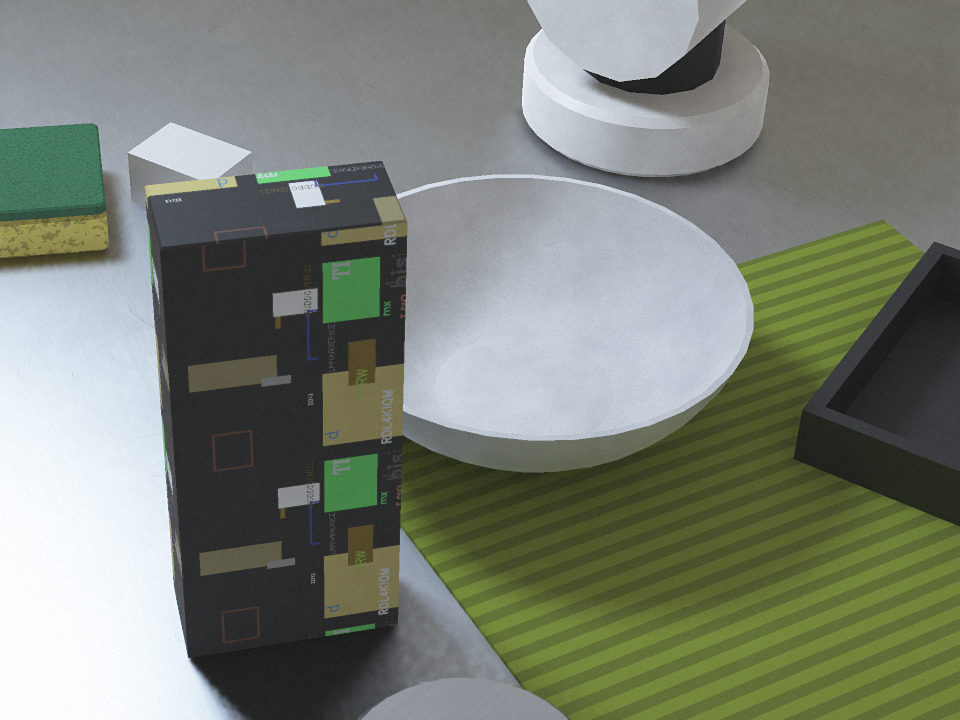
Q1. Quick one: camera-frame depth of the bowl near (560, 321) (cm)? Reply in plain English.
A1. Relative to the camera, the bowl near (560, 321) sits at a depth of 90.2 centimetres.

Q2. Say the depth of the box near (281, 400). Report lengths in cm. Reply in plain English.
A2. The camera sees the box near (281, 400) at a depth of 67.7 centimetres.

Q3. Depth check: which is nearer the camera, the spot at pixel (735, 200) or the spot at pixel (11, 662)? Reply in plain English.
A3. Of the spot at pixel (11, 662) and the spot at pixel (735, 200), the one nearer the lens is the spot at pixel (11, 662).

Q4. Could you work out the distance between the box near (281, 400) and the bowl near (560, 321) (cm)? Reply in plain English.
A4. A straight line from the box near (281, 400) to the bowl near (560, 321) would be 25.0 centimetres long.

